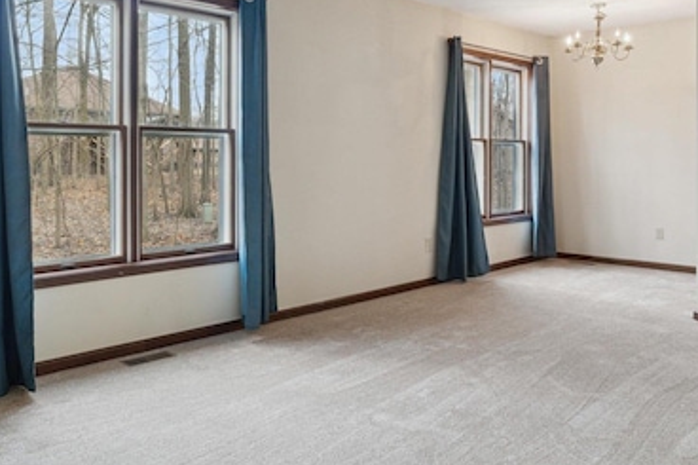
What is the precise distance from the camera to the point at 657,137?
23.1 feet

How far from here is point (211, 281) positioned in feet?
14.4

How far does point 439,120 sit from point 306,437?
4050mm

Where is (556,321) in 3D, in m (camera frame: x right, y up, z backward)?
(1.56, -0.66, -4.82)

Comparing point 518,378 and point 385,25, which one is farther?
point 385,25

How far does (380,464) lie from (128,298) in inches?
82.7

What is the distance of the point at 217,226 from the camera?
177 inches

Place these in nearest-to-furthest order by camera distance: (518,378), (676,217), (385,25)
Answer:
(518,378), (385,25), (676,217)

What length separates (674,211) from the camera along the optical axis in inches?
274

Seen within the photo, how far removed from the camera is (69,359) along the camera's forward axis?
3.68 meters

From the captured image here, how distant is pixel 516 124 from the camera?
7545mm

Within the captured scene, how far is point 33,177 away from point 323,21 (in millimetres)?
2551

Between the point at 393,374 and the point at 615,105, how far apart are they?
5.22 meters

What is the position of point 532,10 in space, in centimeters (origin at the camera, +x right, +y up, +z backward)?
(185, 225, -623)

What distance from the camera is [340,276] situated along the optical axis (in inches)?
208

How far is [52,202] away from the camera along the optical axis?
3.65 m

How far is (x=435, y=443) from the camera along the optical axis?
276 cm

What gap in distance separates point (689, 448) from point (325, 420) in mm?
1559

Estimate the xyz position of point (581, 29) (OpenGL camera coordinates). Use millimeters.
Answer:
(2678, 2354, -7146)

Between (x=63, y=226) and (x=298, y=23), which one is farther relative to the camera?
(x=298, y=23)

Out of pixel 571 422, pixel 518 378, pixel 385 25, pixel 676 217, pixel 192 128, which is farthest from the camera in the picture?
pixel 676 217

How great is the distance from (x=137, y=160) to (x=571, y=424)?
2.88 m

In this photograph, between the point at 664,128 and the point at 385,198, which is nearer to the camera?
the point at 385,198
